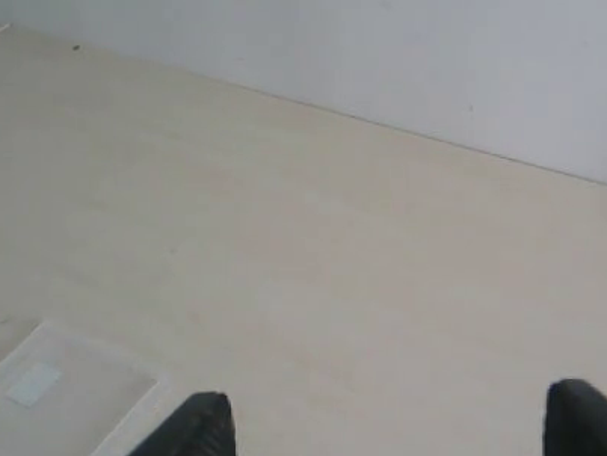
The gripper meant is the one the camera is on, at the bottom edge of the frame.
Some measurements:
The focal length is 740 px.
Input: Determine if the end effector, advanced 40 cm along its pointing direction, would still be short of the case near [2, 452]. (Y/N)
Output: N
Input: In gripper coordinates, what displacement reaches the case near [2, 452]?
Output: left 23.5 cm; down 22.2 cm; forward 29.9 cm
